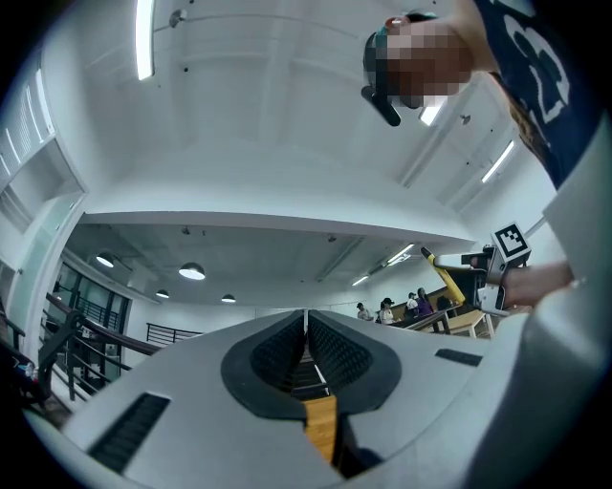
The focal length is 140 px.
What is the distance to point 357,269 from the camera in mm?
6368

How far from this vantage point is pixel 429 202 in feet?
8.78

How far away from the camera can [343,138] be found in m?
2.12

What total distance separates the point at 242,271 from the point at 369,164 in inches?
223.86

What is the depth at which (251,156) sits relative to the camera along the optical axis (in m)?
1.88

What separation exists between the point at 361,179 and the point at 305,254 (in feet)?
10.85

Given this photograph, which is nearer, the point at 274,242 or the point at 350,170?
the point at 350,170

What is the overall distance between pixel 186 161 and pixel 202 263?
4.41 meters

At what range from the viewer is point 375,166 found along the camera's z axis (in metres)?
2.56

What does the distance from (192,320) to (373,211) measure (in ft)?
25.66

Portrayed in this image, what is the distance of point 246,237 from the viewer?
12.921 feet

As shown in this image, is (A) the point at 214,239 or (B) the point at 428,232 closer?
(B) the point at 428,232

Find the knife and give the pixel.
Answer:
(448, 280)

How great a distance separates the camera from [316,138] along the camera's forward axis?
2.11 meters

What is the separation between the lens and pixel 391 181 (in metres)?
2.57

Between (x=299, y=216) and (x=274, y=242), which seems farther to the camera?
(x=274, y=242)

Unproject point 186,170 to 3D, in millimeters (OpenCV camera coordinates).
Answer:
(-1544, -951, 1453)

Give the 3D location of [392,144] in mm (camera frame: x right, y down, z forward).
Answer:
(1642, -1862, 2167)
